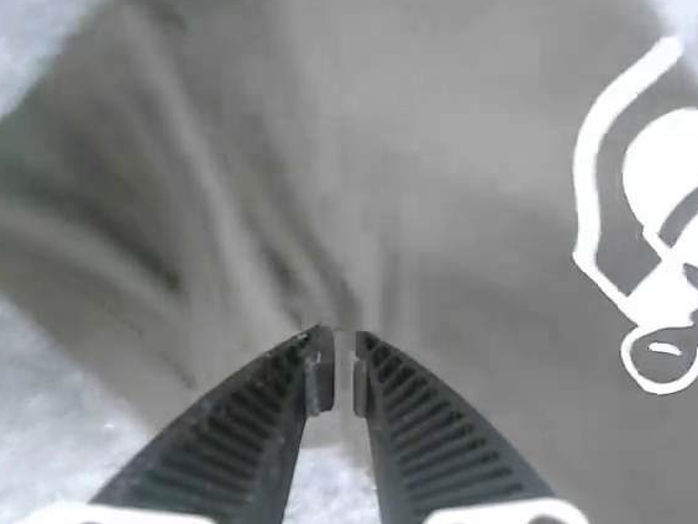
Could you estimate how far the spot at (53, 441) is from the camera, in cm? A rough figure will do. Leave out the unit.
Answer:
19
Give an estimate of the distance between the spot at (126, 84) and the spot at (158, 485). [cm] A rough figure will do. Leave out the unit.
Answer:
13
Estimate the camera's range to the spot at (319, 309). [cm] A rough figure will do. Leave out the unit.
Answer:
19
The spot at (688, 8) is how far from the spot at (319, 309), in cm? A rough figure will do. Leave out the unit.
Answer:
15
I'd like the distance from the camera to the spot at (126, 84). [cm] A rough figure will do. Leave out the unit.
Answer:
17
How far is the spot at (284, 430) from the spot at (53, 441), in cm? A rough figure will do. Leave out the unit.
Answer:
13
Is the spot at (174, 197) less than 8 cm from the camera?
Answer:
nope
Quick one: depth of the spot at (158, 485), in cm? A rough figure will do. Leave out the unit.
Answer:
8
